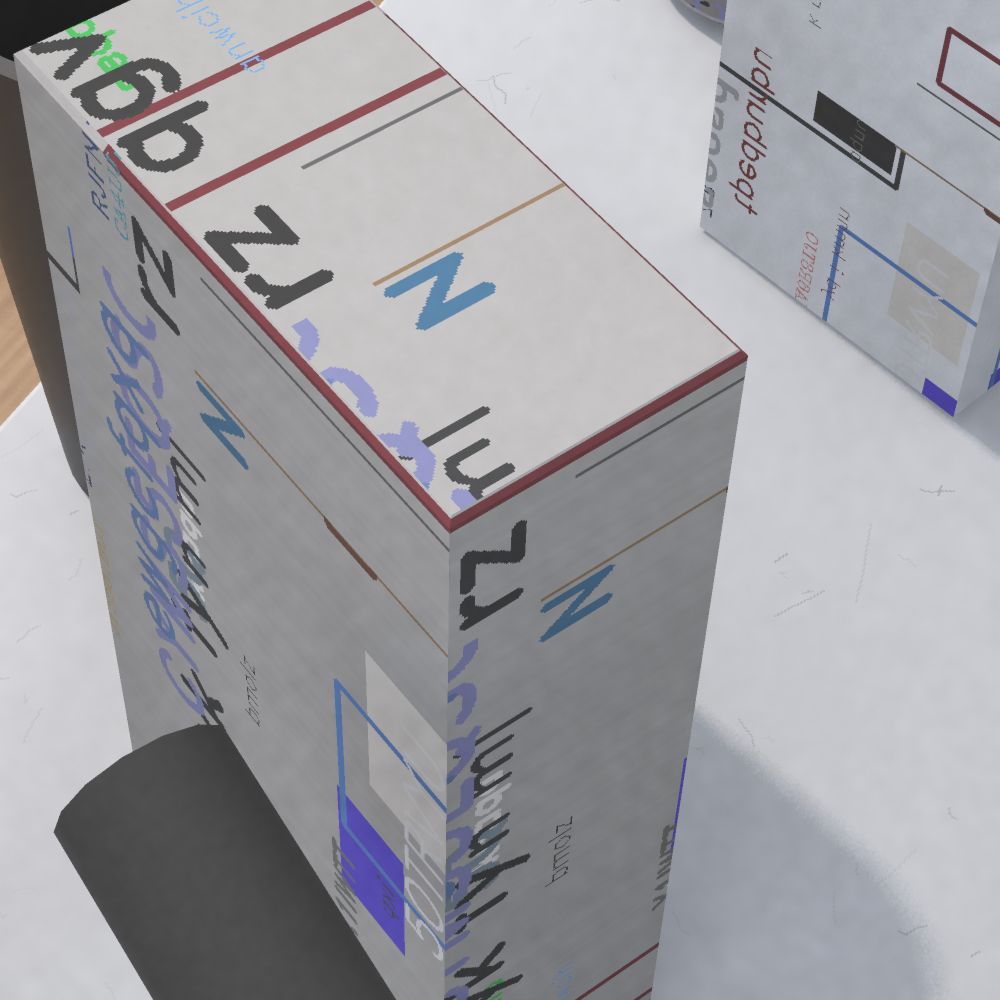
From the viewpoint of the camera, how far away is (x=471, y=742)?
0.942 ft

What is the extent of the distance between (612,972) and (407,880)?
0.06m

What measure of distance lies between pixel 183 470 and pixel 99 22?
5.6 cm

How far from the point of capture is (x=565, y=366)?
264 millimetres

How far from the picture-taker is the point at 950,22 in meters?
0.41

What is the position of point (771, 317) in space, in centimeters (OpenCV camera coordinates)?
(5.1, -3.4, 47.9)

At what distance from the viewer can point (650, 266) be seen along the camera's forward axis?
273 mm

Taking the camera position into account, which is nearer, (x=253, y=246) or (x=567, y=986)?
(x=253, y=246)

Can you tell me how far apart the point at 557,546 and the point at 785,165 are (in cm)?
20.7

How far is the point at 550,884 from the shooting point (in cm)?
32.9

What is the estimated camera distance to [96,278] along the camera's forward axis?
307mm

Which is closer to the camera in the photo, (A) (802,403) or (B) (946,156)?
(B) (946,156)

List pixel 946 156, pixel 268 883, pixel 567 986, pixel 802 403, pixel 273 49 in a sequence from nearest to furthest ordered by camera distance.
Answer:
1. pixel 268 883
2. pixel 273 49
3. pixel 567 986
4. pixel 946 156
5. pixel 802 403

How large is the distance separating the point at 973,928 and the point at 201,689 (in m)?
0.13

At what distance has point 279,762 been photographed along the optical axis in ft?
1.13

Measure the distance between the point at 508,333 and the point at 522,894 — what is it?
9.0 cm

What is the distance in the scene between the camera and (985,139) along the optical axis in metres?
0.41

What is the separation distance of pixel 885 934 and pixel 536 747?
122mm

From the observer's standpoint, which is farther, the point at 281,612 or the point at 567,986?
the point at 567,986

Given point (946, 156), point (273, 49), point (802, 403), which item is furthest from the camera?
point (802, 403)

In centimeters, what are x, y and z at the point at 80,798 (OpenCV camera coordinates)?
(-4.5, 3.2, 27.0)

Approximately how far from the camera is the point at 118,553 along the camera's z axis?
36.0 centimetres

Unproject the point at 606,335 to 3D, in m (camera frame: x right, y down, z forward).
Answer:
(0.011, -0.017, 0.267)
